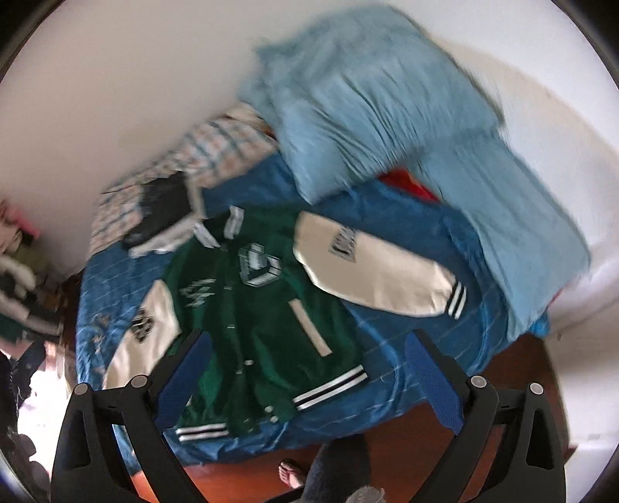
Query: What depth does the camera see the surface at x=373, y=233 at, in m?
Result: 0.560 meters
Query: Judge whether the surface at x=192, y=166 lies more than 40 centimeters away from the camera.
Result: yes
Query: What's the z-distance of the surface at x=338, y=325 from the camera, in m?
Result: 0.484 meters
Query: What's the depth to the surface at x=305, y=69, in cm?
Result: 71.6 centimeters
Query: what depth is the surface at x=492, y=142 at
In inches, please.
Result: 20.9 inches
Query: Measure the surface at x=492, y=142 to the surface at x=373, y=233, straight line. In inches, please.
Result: 21.7 inches
